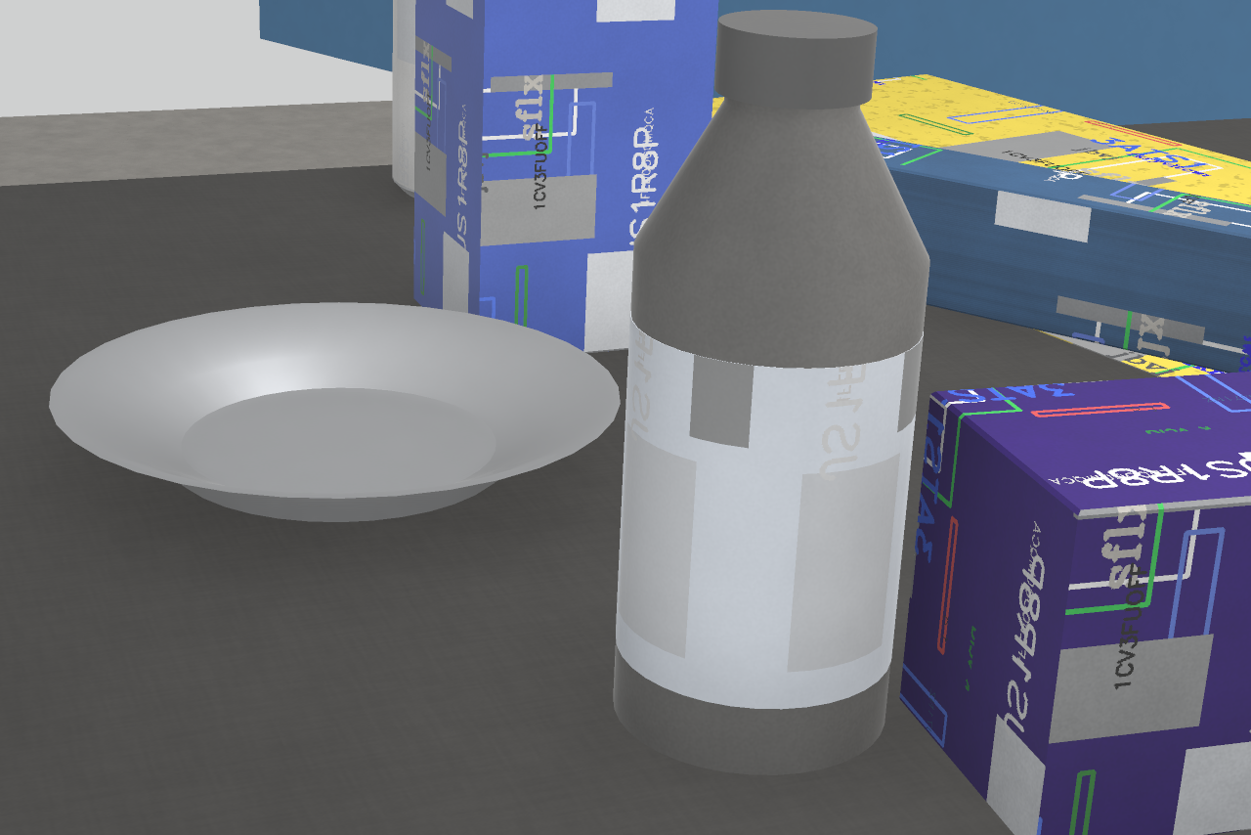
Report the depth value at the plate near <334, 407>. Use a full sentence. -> The z-distance from the camera to the plate near <334, 407> is 23.1 inches.
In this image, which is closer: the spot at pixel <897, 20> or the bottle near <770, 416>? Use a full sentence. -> Of the spot at pixel <897, 20> and the bottle near <770, 416>, the camera is closer to the bottle near <770, 416>.
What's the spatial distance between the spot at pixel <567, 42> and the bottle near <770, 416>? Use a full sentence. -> A string stretched from the spot at pixel <567, 42> to the bottle near <770, 416> would measure 10.0 inches.
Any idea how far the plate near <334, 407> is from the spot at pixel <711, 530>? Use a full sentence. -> A string stretched from the plate near <334, 407> to the spot at pixel <711, 530> would measure 8.4 inches.
